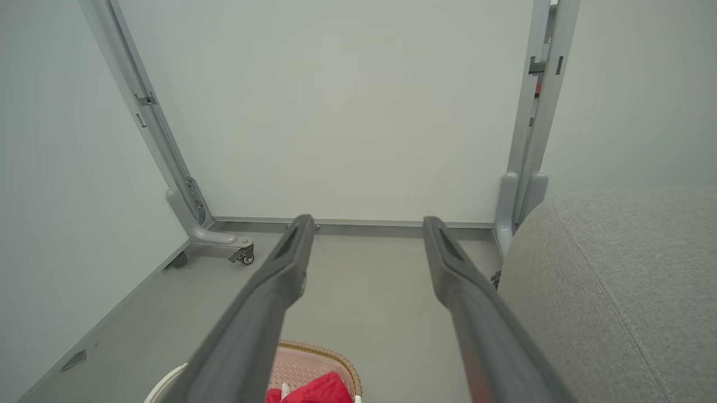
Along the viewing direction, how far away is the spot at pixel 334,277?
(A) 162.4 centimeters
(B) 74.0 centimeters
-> B
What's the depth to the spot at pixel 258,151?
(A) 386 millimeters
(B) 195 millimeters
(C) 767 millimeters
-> C
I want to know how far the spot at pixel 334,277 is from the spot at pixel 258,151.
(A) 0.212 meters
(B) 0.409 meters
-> B
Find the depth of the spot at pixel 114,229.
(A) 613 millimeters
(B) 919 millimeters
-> A
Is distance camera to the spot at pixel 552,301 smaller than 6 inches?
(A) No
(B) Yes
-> A
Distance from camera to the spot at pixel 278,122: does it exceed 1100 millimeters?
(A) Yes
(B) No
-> B
